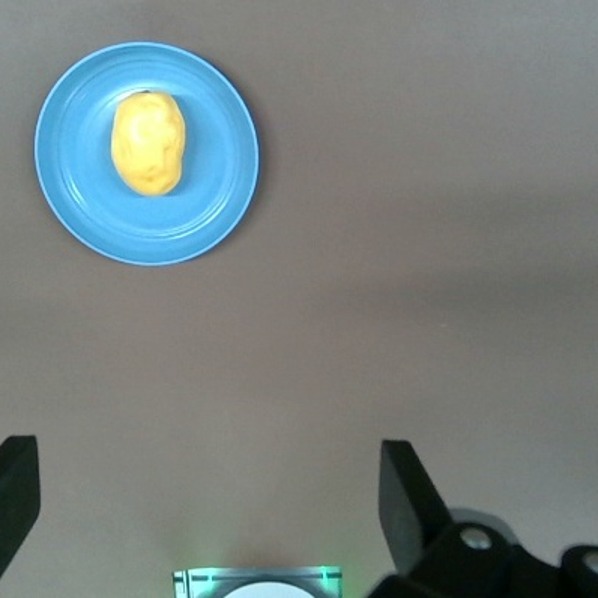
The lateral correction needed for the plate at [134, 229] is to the left.
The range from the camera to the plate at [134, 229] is 0.549 meters.
